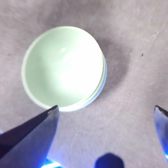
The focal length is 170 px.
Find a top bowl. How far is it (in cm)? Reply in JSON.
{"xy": [62, 68], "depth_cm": 34.9}
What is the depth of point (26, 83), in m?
0.29
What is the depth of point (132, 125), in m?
0.31
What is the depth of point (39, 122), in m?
0.09
